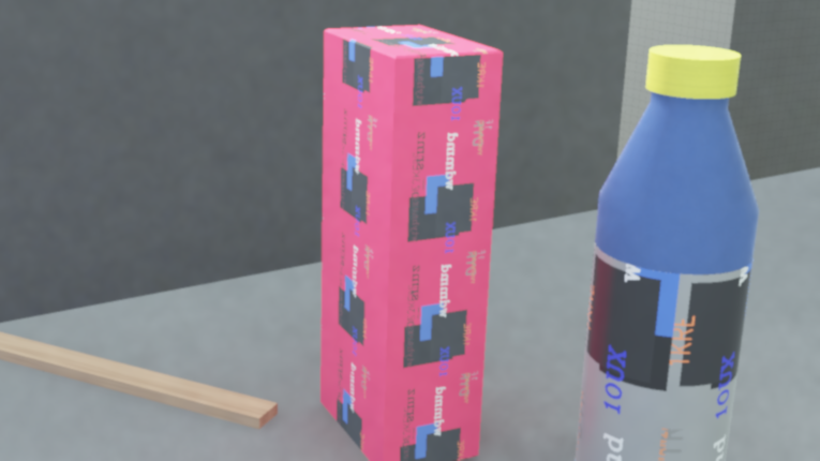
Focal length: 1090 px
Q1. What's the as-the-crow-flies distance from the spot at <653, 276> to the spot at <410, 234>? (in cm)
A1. 9

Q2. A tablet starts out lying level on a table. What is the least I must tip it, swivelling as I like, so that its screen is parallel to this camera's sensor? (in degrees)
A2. 71

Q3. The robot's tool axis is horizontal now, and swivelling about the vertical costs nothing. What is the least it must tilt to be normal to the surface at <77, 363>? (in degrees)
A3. 89

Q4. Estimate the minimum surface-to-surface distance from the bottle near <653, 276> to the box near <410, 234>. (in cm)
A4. 4

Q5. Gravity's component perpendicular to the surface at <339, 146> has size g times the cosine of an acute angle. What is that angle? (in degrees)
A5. 90

